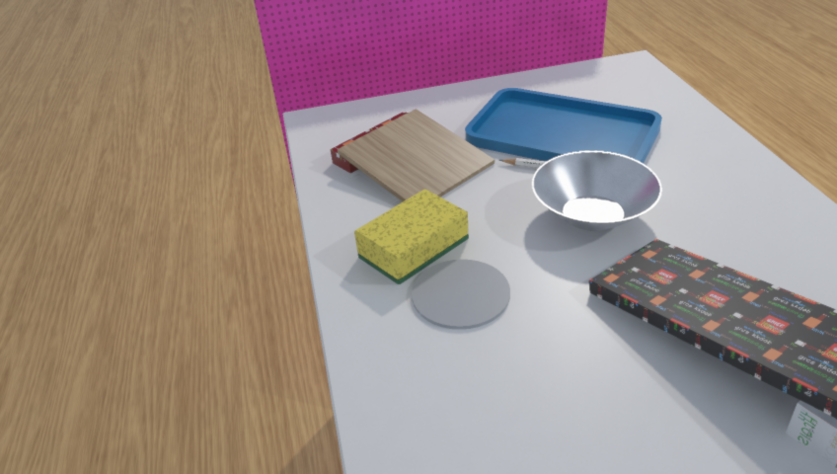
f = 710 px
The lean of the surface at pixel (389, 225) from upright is 90 deg.
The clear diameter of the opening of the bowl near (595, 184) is 125 mm.
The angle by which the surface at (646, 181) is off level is 50 deg.
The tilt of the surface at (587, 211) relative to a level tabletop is 0 deg.
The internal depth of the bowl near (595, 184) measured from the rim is 35 mm.
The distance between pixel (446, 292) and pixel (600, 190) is 225 mm.
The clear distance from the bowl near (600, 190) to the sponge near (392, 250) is 71 mm.
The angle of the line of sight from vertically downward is 52 deg.
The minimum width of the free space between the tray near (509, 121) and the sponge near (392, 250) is 146 mm.
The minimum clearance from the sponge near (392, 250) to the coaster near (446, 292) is 6 mm.
